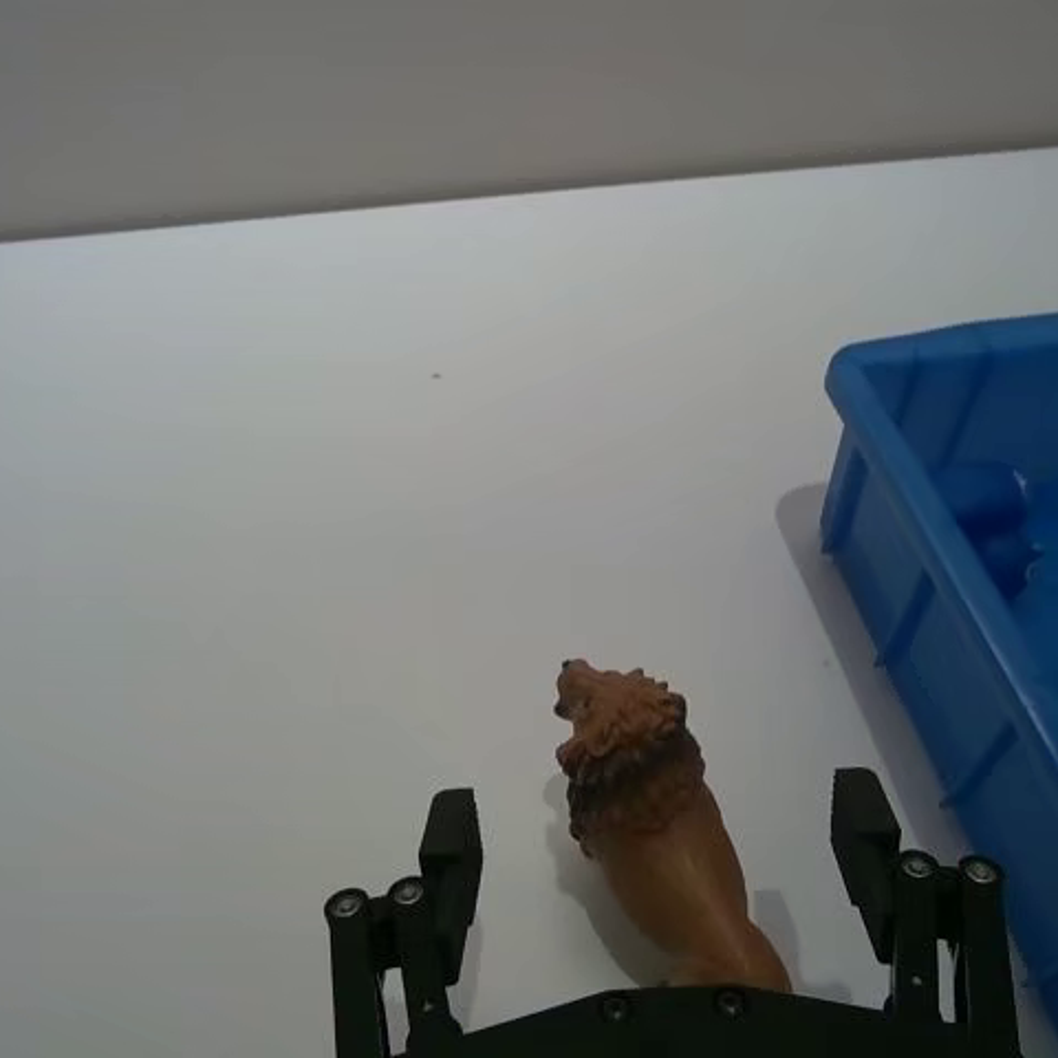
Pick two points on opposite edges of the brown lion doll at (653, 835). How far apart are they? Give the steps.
Physical size: about 2.8 cm
Opposite edges: (594, 857), (718, 811)
Apparent size = sqrt((718 - 594)^2 + (857 - 811)^2) = 132 px
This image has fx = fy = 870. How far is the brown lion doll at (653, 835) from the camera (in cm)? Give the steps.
Distance from the camera = focal length * physical size / apparent size = 870 * 2.8 / 132 = 18.5 cm
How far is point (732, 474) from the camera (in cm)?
30.9
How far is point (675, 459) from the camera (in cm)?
31.2
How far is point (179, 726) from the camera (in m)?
0.240
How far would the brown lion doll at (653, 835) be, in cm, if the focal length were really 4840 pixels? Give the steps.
Distance from the camera = focal length * physical size / apparent size = 4840 * 2.8 / 132 = 102.7 cm
